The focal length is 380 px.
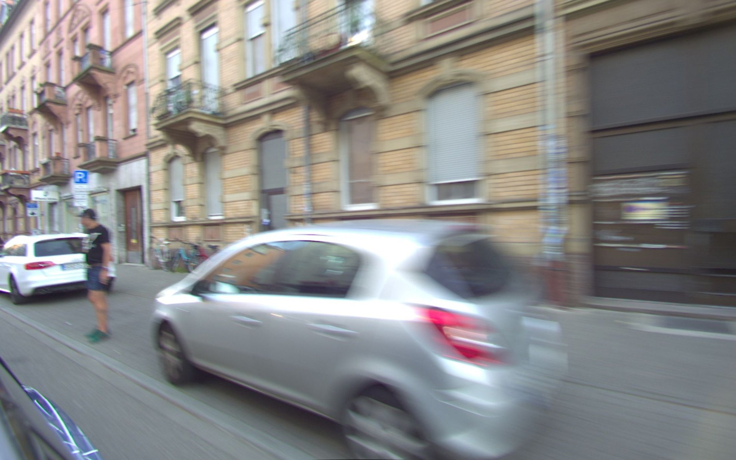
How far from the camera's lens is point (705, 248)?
5.04 m

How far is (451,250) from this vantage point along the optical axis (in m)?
2.18

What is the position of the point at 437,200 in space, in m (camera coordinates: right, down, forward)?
(1.44, -0.53, 7.36)

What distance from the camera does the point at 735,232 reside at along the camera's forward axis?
489 cm

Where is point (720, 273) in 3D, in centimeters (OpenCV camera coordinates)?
(462, 56, 494)

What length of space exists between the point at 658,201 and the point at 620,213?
18.7 inches

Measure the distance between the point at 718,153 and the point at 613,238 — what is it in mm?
1585

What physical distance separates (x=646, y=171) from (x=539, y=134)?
1.52 meters

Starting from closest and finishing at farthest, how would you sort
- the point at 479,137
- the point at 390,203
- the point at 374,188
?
the point at 479,137, the point at 390,203, the point at 374,188

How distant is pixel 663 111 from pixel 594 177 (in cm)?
115

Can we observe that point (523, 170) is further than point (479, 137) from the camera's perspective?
No

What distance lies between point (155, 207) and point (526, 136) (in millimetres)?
12691

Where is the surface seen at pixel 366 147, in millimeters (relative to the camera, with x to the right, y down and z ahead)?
(85, -1756, 8438)

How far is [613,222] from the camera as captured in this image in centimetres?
571

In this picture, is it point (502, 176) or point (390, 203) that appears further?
point (390, 203)

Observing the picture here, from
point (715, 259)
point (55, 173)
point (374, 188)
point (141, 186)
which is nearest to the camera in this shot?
point (715, 259)

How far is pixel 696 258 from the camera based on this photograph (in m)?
5.09

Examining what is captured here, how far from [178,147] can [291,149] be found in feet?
18.1

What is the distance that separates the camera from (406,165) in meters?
7.49

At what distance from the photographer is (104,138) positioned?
16706 mm

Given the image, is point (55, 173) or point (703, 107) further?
point (55, 173)

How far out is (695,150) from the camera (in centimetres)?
508

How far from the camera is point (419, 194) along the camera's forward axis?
24.0 feet
